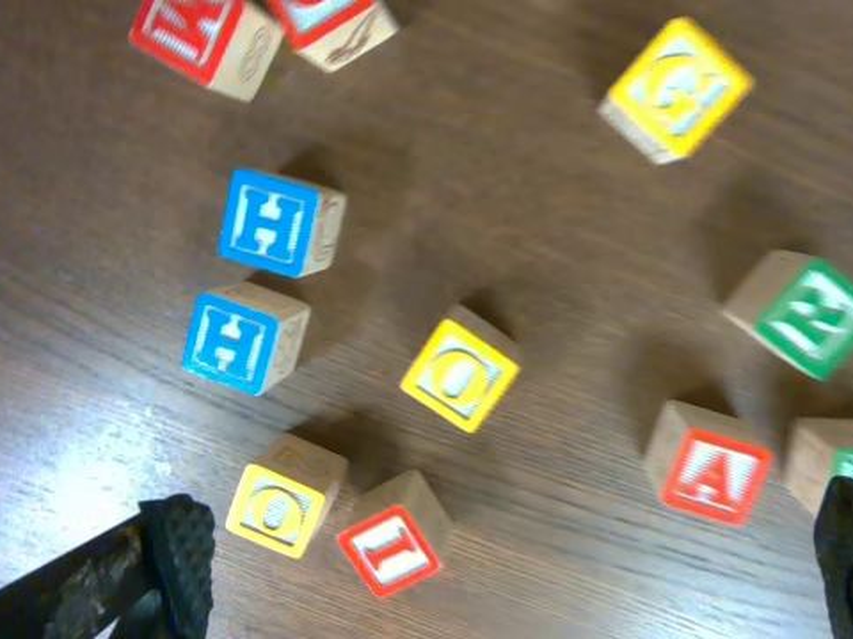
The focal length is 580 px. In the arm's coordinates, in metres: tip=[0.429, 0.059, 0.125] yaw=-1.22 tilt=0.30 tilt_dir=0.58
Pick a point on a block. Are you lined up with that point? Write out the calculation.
Block: at (249, 320)
Going straight down, the gripper lands at: (515, 372)
Offset right in the picture ≈ -0.092 m
Offset up in the picture ≈ 0.016 m
Picture right, in the arm's axes = (cos(yaw), sin(yaw)) = (cos(-1.22), sin(-1.22)) = (0.344, -0.939)
Picture up, in the arm's axes = (-sin(yaw), cos(yaw)) = (0.939, 0.344)
Move = offset right × picture right + offset up × picture up = -0.092 × (0.344, -0.939) + 0.016 × (0.939, 0.344) = (-0.017, 0.092) m
New position = tip + move = (0.429, 0.059) + (-0.017, 0.092) = (0.412, 0.151) m
Distance to move = √((-0.017)² + 0.092²) = 0.094 m
Lined up (within 0.02 m)? 0.094 ≥ 0.02, so no
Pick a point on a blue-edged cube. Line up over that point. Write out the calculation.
Blue-edged cube: at (285, 213)
Going straight down, the gripper lands at: (515, 372)
Offset right in the picture ≈ -0.077 m
Offset up in the picture ≈ 0.053 m
Picture right, in the arm's axes = (cos(yaw), sin(yaw)) = (cos(-1.22), sin(-1.22)) = (0.344, -0.939)
Picture up, in the arm's axes = (-sin(yaw), cos(yaw)) = (0.939, 0.344)
Move = offset right × picture right + offset up × picture up = -0.077 × (0.344, -0.939) + 0.053 × (0.939, 0.344) = (0.023, 0.091) m
New position = tip + move = (0.429, 0.059) + (0.023, 0.091) = (0.452, 0.150) m
Distance to move = √(0.023² + 0.091²) = 0.094 m
Already lined up (within 0.02 m)? 0.094 ≥ 0.02, so no
